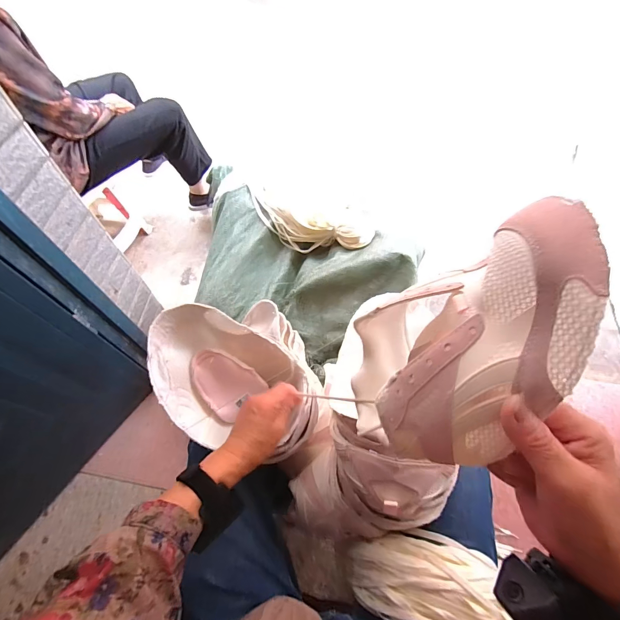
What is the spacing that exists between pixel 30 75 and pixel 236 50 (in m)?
1.288

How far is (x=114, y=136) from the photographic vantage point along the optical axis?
97.4cm

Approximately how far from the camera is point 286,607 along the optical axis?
343 millimetres

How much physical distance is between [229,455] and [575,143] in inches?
88.10

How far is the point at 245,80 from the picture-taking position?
4.978ft

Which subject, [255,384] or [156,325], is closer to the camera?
[156,325]

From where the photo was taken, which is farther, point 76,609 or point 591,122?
point 591,122

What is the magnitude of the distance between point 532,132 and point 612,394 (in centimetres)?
141.3

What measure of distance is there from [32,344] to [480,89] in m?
2.335

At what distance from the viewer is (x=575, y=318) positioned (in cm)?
18.1

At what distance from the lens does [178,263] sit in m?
1.292

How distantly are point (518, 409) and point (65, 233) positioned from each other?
0.785 meters

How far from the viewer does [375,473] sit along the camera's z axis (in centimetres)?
40.1

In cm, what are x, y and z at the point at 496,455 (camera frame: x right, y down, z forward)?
(12.2, 9.5, 22.0)

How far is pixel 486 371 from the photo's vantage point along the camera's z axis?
0.209 m

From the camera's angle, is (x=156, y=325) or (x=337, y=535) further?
(x=337, y=535)

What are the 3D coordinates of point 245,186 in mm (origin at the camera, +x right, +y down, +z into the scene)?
(-175, -335, 912)

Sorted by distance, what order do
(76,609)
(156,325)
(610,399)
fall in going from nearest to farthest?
(76,609) < (156,325) < (610,399)

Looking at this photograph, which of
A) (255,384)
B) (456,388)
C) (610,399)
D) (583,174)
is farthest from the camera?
(583,174)

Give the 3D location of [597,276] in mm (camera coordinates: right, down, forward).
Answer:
(150, -18, 176)

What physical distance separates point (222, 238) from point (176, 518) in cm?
72.0

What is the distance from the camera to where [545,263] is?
0.189m

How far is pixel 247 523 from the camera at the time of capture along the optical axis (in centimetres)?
46.5
